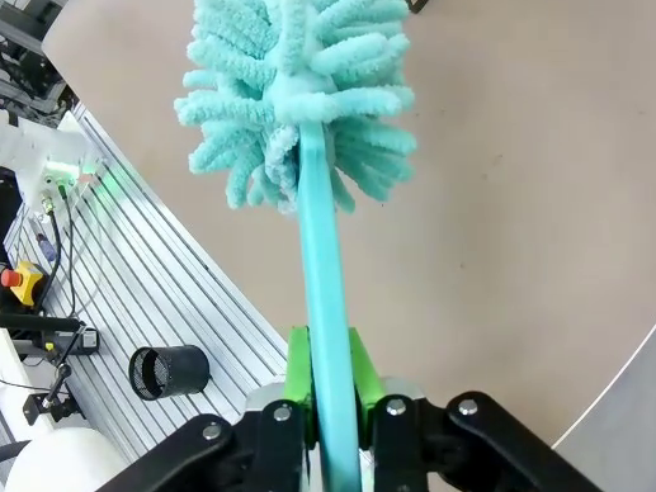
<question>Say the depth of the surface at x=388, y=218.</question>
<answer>45.9 centimeters</answer>
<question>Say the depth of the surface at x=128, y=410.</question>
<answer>74.9 centimeters</answer>
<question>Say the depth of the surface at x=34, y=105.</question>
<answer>198.1 centimeters</answer>
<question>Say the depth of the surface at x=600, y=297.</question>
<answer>36.4 centimeters</answer>
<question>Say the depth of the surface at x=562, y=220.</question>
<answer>38.8 centimeters</answer>
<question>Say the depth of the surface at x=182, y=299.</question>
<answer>73.0 centimeters</answer>
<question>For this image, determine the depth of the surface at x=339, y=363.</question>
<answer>12.4 centimeters</answer>
